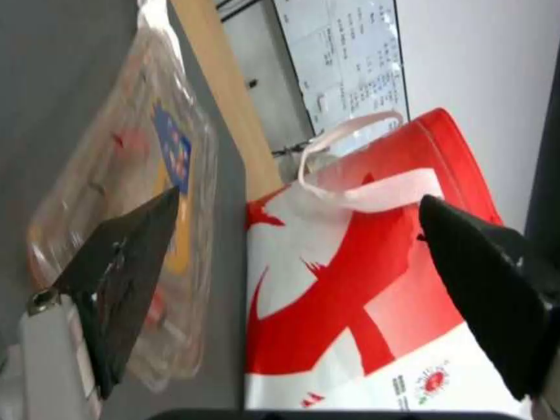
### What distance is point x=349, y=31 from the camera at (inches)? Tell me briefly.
In this image, the depth of point x=349, y=31 is roughly 116.1 inches.

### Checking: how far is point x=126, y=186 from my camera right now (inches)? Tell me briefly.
Point x=126, y=186 sits 9.0 inches from the camera.

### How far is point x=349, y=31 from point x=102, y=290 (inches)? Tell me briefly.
Measured point to point, point x=349, y=31 and point x=102, y=290 are 126.8 inches apart.

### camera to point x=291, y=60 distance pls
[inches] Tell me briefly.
The estimated depth of point x=291, y=60 from the camera is 121.7 inches.

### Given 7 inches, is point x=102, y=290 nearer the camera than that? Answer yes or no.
yes

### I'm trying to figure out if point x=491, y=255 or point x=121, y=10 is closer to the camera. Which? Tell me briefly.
Looking at point x=491, y=255 and point x=121, y=10, what sits nearer the lens is point x=491, y=255.

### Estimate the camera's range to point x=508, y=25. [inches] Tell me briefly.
The depth of point x=508, y=25 is 111.6 inches.

